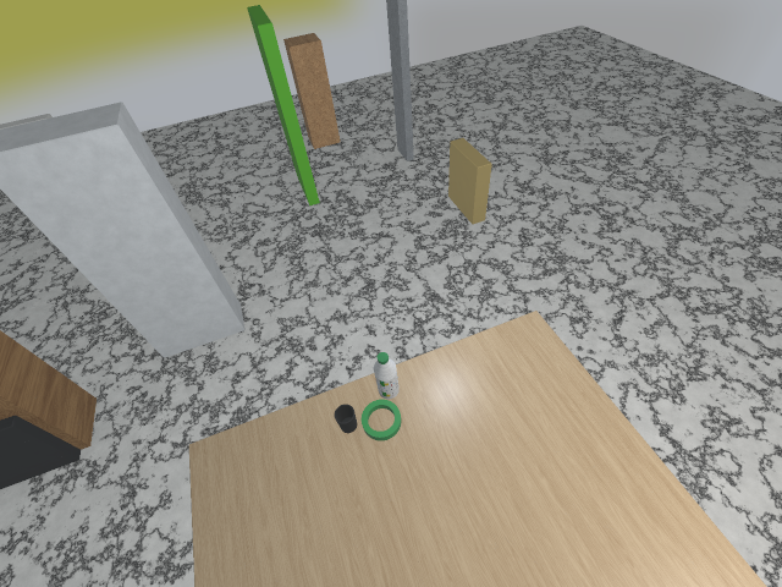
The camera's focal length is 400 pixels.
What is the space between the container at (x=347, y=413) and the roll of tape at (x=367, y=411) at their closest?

1.3 centimetres.

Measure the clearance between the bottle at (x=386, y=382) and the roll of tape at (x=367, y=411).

1.3 centimetres.

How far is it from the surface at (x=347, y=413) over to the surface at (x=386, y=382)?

14.9 centimetres.

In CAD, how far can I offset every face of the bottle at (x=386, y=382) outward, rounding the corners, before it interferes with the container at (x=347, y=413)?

9.4 centimetres.

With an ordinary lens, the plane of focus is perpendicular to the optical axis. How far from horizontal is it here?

41°.

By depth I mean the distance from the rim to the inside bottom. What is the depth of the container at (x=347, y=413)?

7.0 centimetres.

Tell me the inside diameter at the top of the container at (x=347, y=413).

4.9 centimetres.

